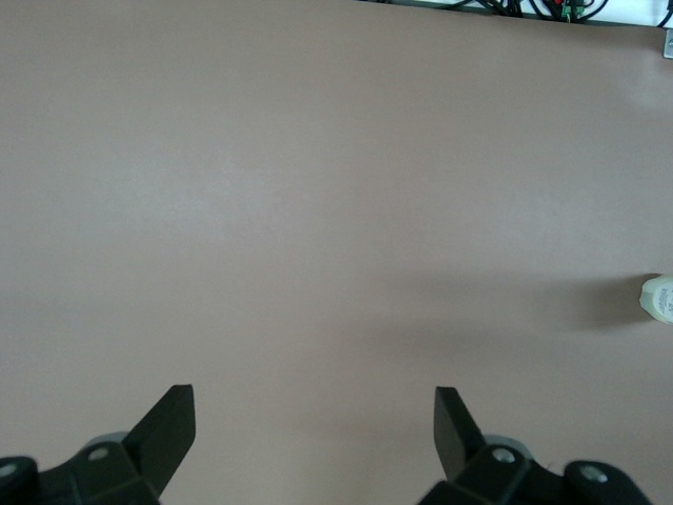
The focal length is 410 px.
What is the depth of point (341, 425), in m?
0.640
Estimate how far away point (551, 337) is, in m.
0.637
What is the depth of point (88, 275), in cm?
61.6
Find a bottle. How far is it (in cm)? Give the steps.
Pixel: (657, 289)
Edge pixels: (656, 278), (656, 319)
Size in the image = 319 - 278 = 41 px
Physical size ≈ 6.2 cm
Distance = focal length × physical size / size in the image = 410 × 6.2 / 41 = 62.0 cm
